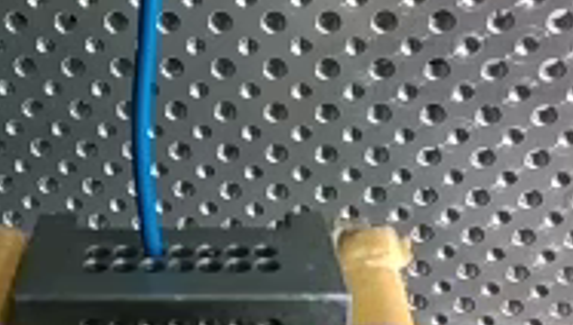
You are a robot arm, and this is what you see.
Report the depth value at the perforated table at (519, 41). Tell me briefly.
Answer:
That's 34.5 cm.
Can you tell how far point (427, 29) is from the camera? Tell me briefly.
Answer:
Maybe 34.2 cm.
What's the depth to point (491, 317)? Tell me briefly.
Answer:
The camera is 42.8 cm from point (491, 317).
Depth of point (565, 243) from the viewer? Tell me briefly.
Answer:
Roughly 40.0 cm.
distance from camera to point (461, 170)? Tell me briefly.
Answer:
The depth is 38.0 cm.
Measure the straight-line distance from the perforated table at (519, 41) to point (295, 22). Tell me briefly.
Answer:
Roughly 8.0 cm in a straight line.
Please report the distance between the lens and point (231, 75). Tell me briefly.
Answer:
Looks like 35.8 cm.
